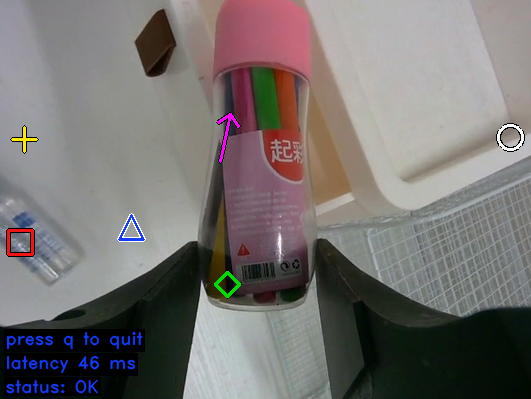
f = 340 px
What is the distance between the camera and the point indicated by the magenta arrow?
13.4 centimetres
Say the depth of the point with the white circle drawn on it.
24.5 centimetres
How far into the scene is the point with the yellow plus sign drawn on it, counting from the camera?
32.8 centimetres
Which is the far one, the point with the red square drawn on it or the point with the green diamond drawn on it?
the point with the red square drawn on it
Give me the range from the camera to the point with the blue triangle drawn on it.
36.0 centimetres
